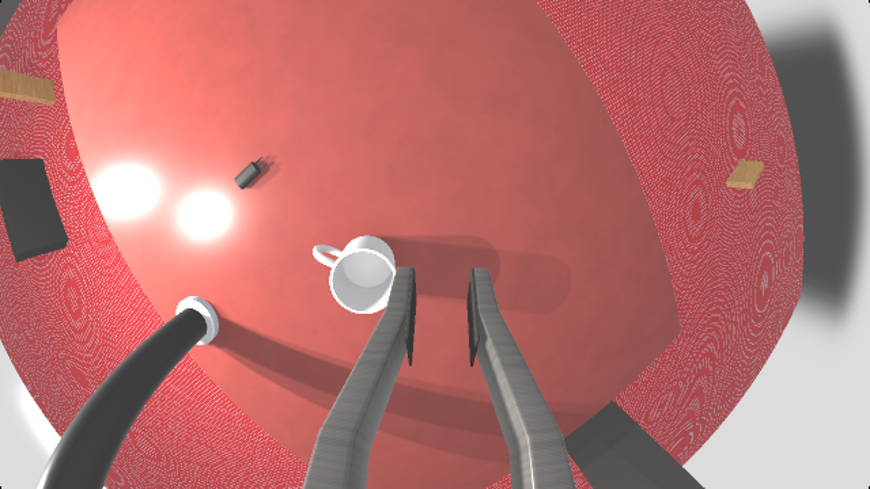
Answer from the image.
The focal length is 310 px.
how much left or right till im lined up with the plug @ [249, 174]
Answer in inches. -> 11.4 inches to the left
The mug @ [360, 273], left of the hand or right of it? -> left
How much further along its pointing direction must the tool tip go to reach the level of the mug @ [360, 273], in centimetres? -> approximately 23.1 centimetres
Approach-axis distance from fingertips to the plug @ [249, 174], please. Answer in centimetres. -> approximately 27.6 centimetres
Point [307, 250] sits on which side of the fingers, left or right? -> left
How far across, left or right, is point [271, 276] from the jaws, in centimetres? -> 27.3 centimetres to the left
